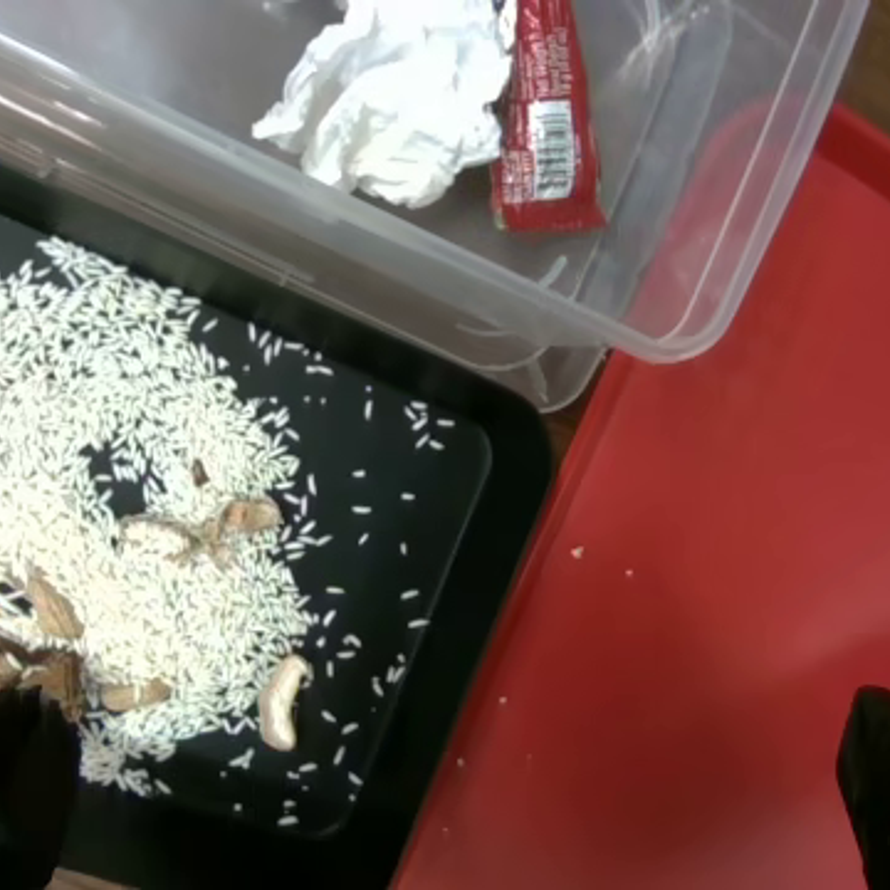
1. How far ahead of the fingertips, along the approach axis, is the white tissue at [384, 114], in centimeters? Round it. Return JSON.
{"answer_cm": 21}
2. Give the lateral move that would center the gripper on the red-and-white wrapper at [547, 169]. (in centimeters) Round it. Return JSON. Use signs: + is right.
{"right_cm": 3}
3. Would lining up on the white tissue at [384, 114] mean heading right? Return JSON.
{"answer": false}
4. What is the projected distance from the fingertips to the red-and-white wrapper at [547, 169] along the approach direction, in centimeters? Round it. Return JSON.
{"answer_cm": 22}
